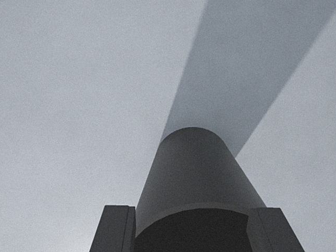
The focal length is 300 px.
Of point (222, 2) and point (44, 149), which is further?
point (44, 149)

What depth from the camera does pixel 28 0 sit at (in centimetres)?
19.4

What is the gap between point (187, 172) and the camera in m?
0.155

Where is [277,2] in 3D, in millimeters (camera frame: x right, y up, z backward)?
(69, 78, -193)

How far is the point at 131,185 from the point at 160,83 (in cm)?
9.0

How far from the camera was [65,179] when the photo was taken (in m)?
0.248

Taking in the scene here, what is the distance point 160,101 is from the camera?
22.0 cm

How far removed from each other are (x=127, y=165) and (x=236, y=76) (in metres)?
0.108

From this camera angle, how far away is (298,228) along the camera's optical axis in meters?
0.264

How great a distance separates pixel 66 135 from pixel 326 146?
0.198 m

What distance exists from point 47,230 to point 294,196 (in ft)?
0.703

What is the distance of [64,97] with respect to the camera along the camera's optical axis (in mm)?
220

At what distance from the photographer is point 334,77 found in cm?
21.1

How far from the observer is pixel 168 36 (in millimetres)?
202

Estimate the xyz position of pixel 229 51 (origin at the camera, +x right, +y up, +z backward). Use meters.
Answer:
(0.041, 0.050, -0.205)
